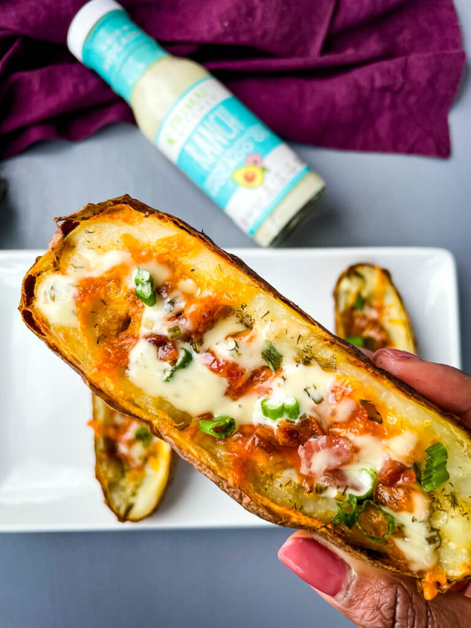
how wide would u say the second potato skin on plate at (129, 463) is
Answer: approximately 4.7 centimetres
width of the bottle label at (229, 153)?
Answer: approximately 5.4 centimetres
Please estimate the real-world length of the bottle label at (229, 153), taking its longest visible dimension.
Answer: approximately 8.6 centimetres
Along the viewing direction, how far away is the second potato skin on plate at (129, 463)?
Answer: approximately 51.3 centimetres
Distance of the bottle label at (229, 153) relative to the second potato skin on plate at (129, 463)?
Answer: approximately 19.5 centimetres
